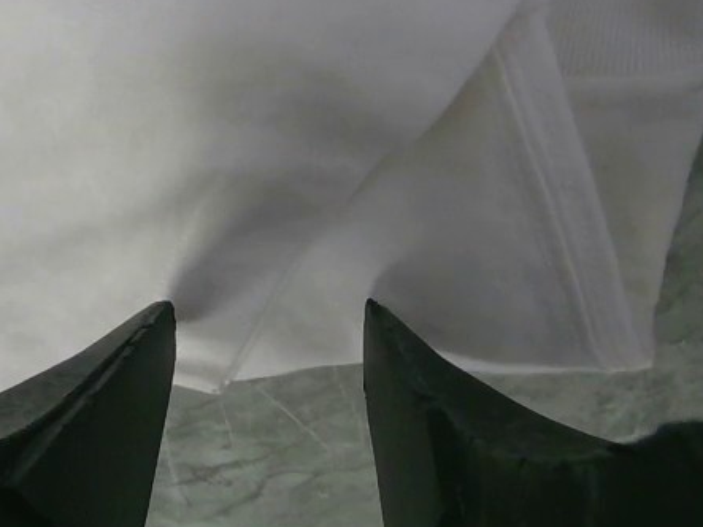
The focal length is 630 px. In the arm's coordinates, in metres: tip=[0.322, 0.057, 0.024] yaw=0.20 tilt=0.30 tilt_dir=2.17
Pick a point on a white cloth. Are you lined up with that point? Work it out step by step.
White cloth: pixel (264, 97)
Where the gripper would land: (271, 298)
Gap right in the image ≈ 0.001 m
Gap up in the image ≈ 0.053 m
Image right, in the arm's axes = (cos(yaw), sin(yaw)) = (cos(0.20), sin(0.20)) = (0.980, 0.199)
Image up, in the arm's axes = (-sin(yaw), cos(yaw)) = (-0.199, 0.980)
Move = gap right × image right + gap up × image up = 0.001 × (0.980, 0.199) + 0.053 × (-0.199, 0.980) = (-0.010, 0.052) m
Goal = tip + move = (0.322, 0.057) + (-0.010, 0.052) = (0.312, 0.109) m
Length of the move = √((-0.010)² + 0.052²) = 0.053 m
Lined up (within 0.02 m)? 0.053 ≥ 0.02, so no
